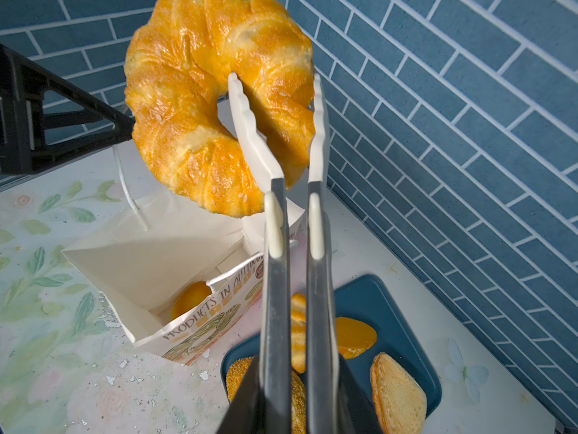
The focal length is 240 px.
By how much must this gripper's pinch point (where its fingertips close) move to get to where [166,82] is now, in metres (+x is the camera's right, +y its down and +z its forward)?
(-0.079, -0.134, 0.070)

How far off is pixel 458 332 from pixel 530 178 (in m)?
0.38

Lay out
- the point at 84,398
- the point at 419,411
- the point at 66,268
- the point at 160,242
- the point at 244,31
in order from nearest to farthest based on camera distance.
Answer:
the point at 244,31, the point at 160,242, the point at 84,398, the point at 419,411, the point at 66,268

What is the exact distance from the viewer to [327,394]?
63 millimetres

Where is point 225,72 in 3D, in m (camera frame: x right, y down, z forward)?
(-0.042, -0.090, 0.168)

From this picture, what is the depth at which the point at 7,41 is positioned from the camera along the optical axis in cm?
41.7

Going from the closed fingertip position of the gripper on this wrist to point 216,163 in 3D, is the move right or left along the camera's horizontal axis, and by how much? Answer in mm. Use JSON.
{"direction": "left", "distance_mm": 47}

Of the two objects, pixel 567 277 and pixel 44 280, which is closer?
pixel 567 277

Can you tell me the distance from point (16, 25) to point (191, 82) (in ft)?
1.60

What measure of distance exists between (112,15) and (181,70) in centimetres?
48.5

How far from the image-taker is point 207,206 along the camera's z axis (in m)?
0.17

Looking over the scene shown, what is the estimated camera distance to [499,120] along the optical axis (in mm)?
359

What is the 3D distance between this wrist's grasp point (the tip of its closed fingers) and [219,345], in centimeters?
41.1

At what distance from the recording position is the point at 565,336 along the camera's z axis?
436 mm

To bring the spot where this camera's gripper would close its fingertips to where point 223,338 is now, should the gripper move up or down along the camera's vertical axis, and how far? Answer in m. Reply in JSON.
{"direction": "down", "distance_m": 0.159}

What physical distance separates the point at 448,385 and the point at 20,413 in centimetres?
75.7

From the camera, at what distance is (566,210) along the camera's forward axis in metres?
0.35

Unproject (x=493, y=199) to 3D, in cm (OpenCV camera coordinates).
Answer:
(35.2, -2.7, 41.4)

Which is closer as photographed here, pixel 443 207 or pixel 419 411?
pixel 419 411

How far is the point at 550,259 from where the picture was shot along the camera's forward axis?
0.40m

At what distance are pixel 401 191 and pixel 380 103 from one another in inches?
7.03

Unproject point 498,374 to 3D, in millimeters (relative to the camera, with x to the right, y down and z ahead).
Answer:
(480, 338, 532)

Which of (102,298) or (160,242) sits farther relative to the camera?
(102,298)

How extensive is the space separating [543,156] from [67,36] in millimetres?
795

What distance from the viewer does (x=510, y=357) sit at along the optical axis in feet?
1.77

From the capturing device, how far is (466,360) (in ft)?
1.77

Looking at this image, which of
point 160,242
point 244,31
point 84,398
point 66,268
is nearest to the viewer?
point 244,31
